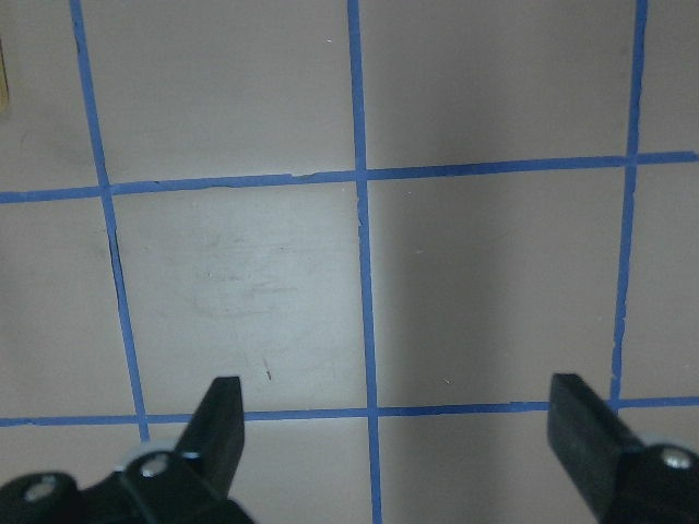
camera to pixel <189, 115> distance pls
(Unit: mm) 459 mm
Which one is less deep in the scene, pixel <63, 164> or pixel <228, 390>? Pixel <228, 390>
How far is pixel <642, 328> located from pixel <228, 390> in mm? 469 mm
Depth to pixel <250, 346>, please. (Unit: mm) 508 mm
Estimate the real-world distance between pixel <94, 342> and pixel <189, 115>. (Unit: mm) 247 mm
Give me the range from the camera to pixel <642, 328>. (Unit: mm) 488 mm
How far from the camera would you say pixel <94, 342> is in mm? 512 mm
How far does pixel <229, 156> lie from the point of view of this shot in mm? 466 mm
